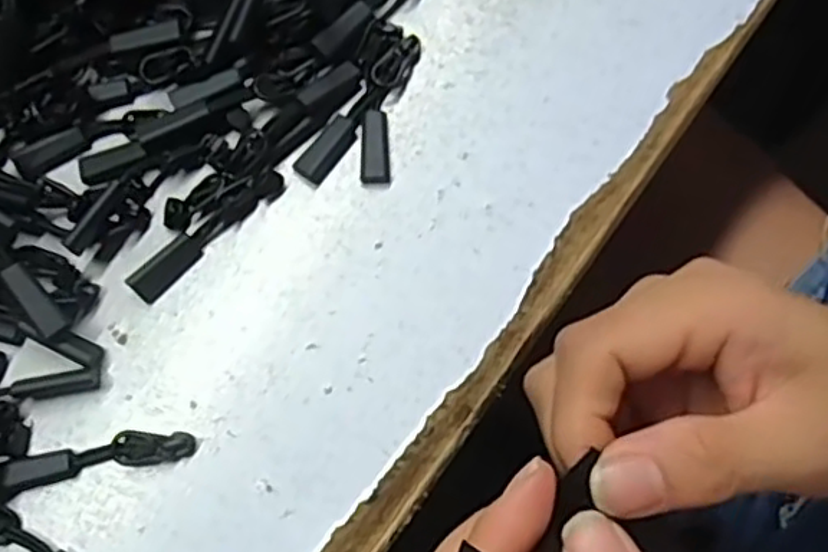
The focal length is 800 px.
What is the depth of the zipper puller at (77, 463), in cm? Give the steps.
Opposite edges: (1, 476), (195, 439)
Real size ≈ 5.7 cm
Size in the image = √((195 - 1)² + (476 - 439)²) = 197 px
Distance from the camera = focal length × real size / size in the image = 800 × 5.7 / 197 = 23.1 cm
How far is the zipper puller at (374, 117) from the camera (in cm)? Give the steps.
Opposite edges: (401, 28), (364, 186)
Real size ≈ 5.3 cm
Size in the image = √((401 - 364)² + (186 - 28)²) = 162 px
Distance from the camera = focal length × real size / size in the image = 800 × 5.3 / 162 = 26.2 cm
